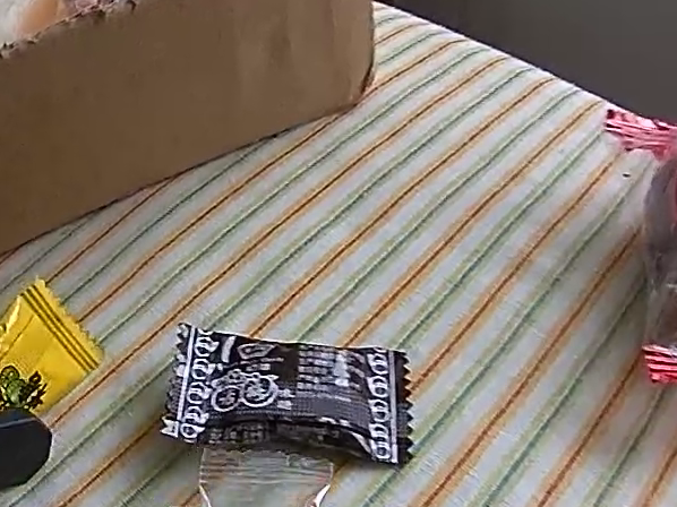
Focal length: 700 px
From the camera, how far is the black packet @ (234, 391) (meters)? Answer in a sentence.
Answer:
The camera is separated from the black packet @ (234, 391) by 0.146 m.
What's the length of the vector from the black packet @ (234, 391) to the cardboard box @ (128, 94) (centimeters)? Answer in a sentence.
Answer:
In the real scene, the black packet @ (234, 391) and the cardboard box @ (128, 94) are separated by 8.1 cm, point to point.
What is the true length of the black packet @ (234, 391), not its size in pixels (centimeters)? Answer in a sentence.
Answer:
The longest measurement of the black packet @ (234, 391) is around 5.1 cm.
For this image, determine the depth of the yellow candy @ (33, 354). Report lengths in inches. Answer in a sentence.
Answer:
The depth of the yellow candy @ (33, 354) is 6.0 in.
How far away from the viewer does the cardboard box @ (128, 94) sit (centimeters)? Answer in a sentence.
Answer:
The range from the camera to the cardboard box @ (128, 94) is 16.7 cm.
